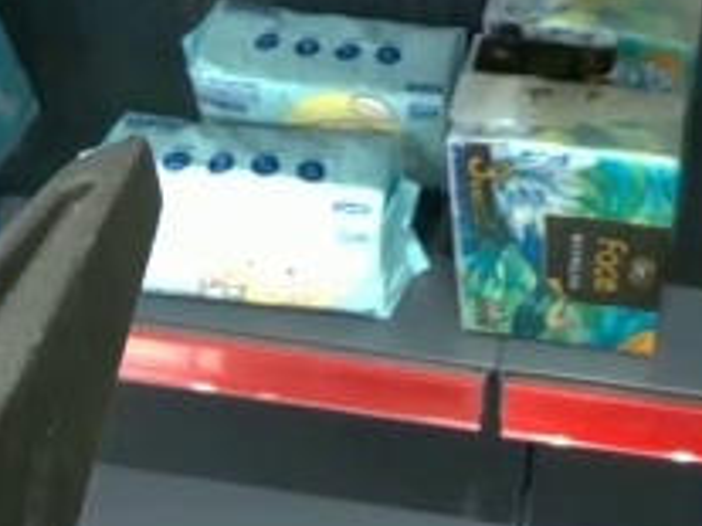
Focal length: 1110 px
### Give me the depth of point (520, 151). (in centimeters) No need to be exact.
60 centimetres.

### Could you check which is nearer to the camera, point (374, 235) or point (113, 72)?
Point (374, 235).

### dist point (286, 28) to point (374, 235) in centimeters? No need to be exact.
19 centimetres.

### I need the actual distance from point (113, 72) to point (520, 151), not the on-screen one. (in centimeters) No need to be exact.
42 centimetres.

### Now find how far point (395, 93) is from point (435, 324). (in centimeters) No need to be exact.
16 centimetres.

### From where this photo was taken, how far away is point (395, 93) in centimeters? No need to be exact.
75 centimetres.

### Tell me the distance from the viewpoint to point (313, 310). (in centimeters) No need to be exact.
77 centimetres.

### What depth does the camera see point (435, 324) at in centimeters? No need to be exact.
75 centimetres.

